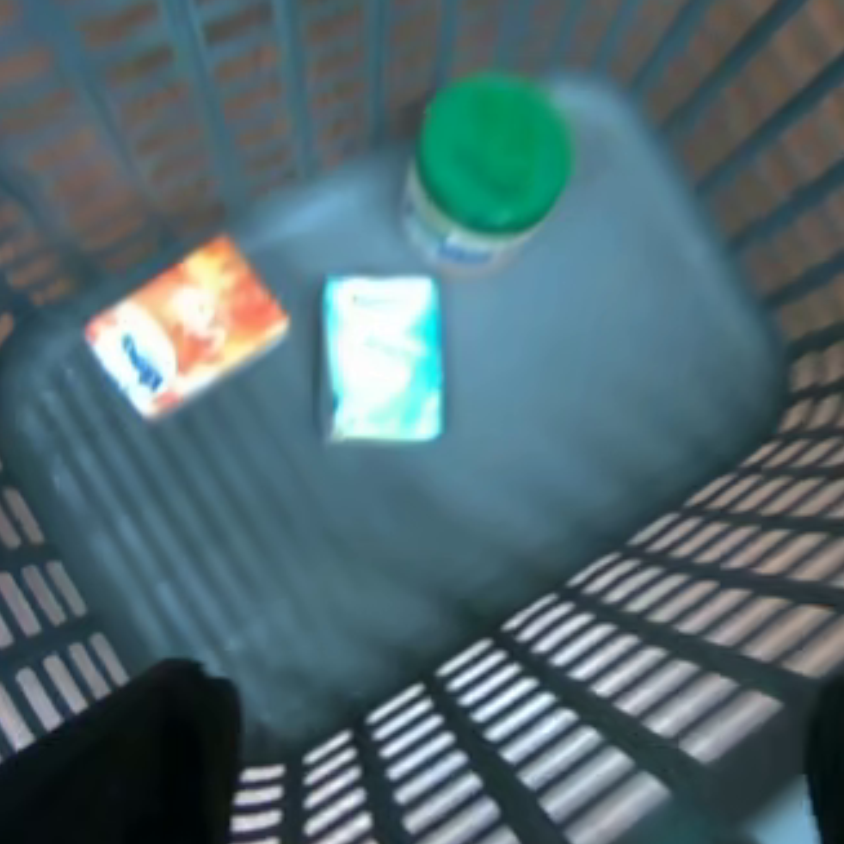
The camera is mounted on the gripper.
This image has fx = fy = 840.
Query: How big is the small teal packet seen at 385,365 along its longest side? Report lengths in centimetres. Number only.
Result: 7.6
Query: How much is the width of the small teal packet seen at 385,365? Report lengths in centimetres. Number only.
Result: 5.2
Query: Can you tell how far the small teal packet seen at 385,365 is from the camera? Report lengths in centimetres. Number only.
Result: 38.5
